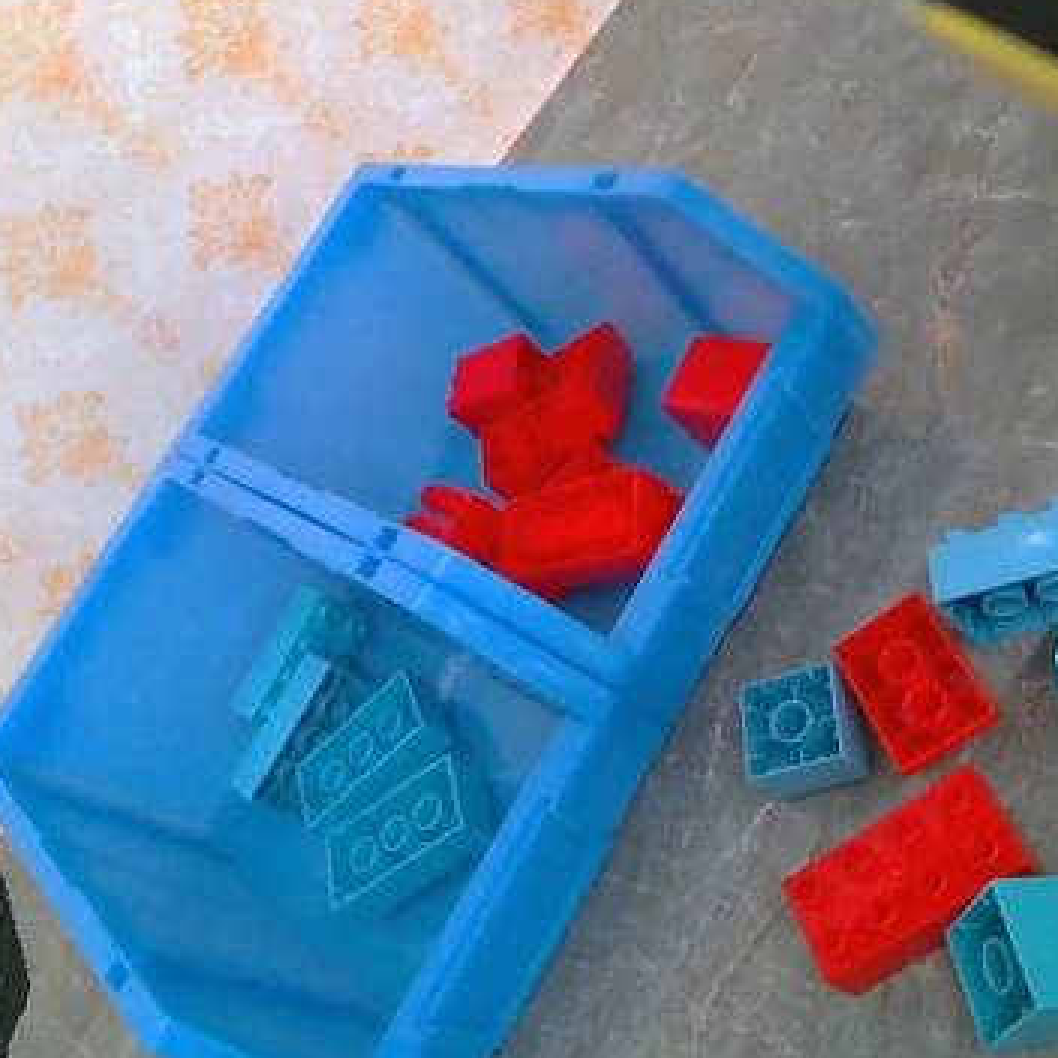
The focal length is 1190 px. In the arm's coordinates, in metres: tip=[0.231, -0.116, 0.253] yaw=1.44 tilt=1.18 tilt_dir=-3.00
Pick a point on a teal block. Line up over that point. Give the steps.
Teal block: at (392, 740)
Spot straight below the gripper: right of the image
Gap right in the image ≈ -0.248 m
Gap up in the image ≈ 0.170 m
Image right, in the arm's axes = (cos(yaw), sin(yaw)) = (cos(1.44), sin(1.44)) = (0.130, 0.991)
Image up, in the arm's axes = (-sin(yaw), cos(yaw)) = (-0.991, 0.130)
Move = gap right × image right + gap up × image up = -0.248 × (0.130, 0.991) + 0.170 × (-0.991, 0.130) = (-0.201, -0.224) m
Target = tip + move = (0.231, -0.116) + (-0.201, -0.224) = (0.030, -0.340) m
Length of the move = √((-0.201)² + (-0.224)²) = 0.301 m
Lined up to begin with (within 0.02 m)? 0.301 ≥ 0.02, so no
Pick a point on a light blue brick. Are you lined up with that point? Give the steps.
Light blue brick: at (1041, 951)
Spot straight below the gripper: right of the image
Gap right in the image ≈ -0.023 m
Gap up in the image ≈ 0.052 m
Image right, in the arm's axes = (cos(yaw), sin(yaw)) = (cos(1.44), sin(1.44)) = (0.130, 0.991)
Image up, in the arm's axes = (-sin(yaw), cos(yaw)) = (-0.991, 0.130)
Move = gap right × image right + gap up × image up = -0.023 × (0.130, 0.991) + 0.052 × (-0.991, 0.130) = (-0.055, -0.016) m
Target = tip + move = (0.231, -0.116) + (-0.055, -0.016) = (0.176, -0.132) m
Length of the move = √((-0.055)² + (-0.016)²) = 0.057 m
Lined up (within 0.02 m)? 0.057 ≥ 0.02, so no
